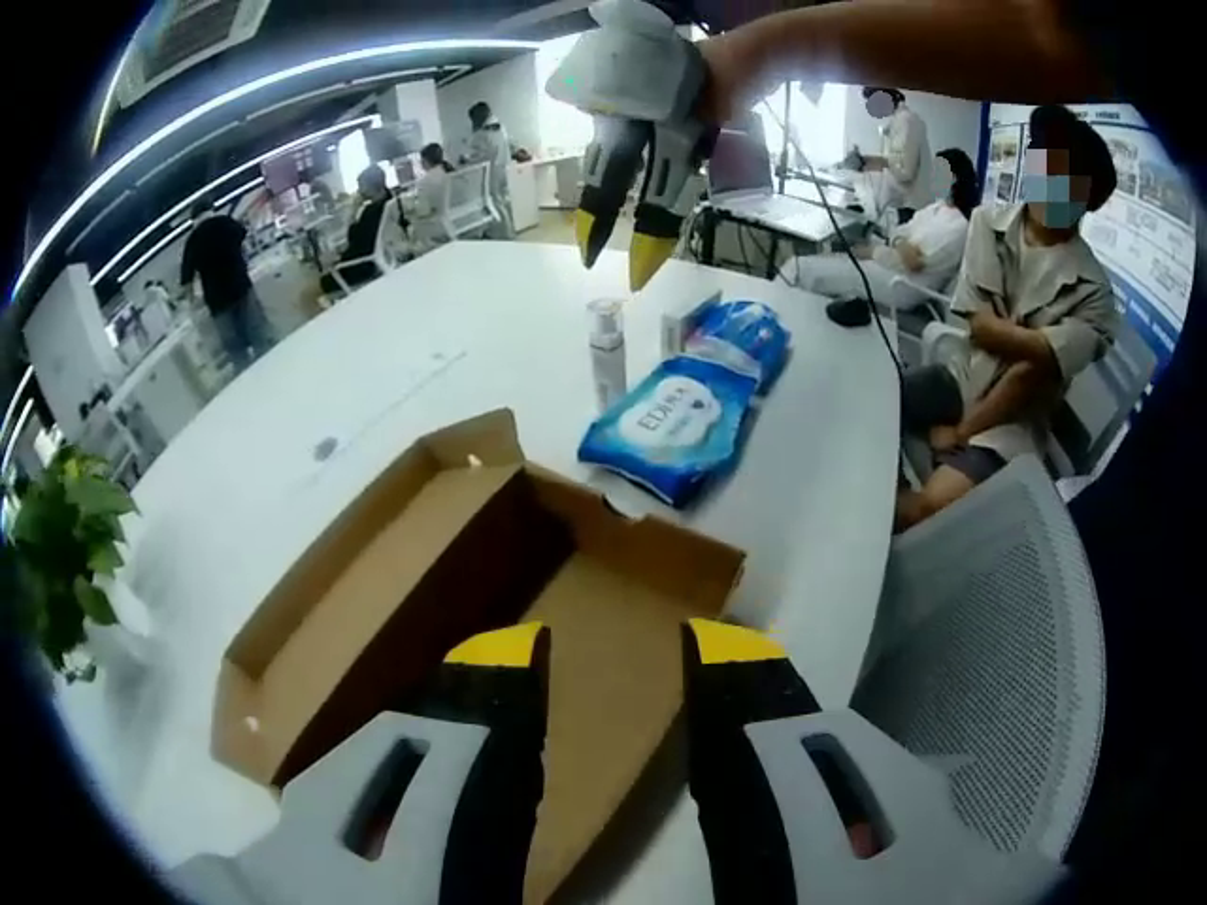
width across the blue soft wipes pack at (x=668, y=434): 0.117 metres
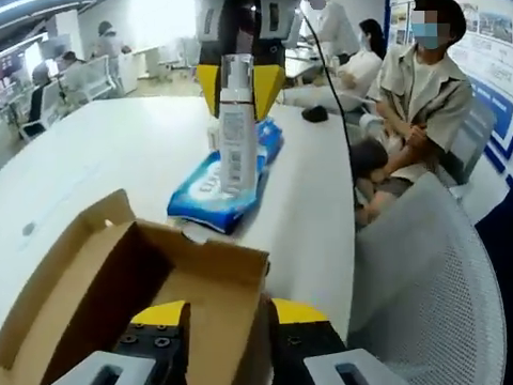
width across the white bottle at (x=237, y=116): 0.028 metres
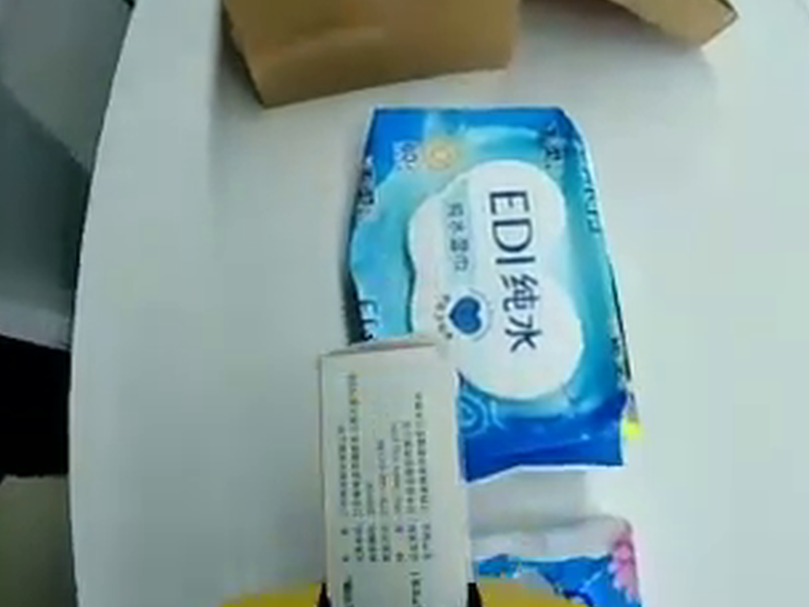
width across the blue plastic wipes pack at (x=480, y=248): 0.113 metres
